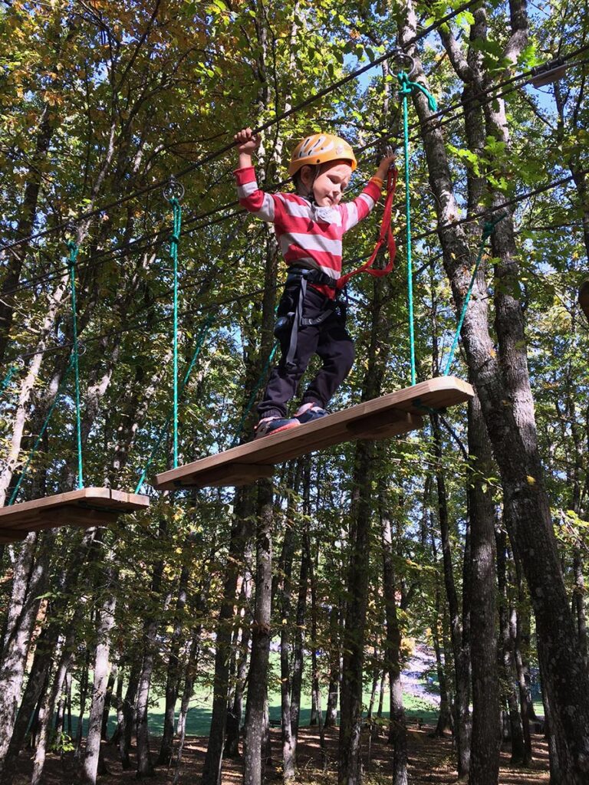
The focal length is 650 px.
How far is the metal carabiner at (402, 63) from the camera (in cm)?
341.4
